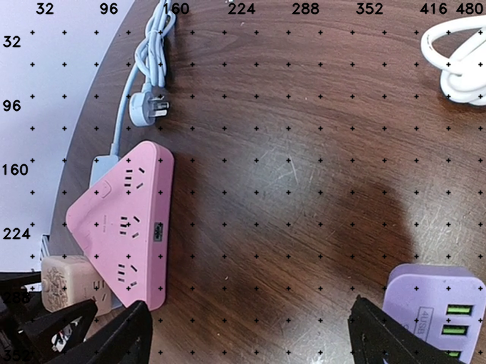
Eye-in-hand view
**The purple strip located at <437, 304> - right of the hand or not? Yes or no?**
yes

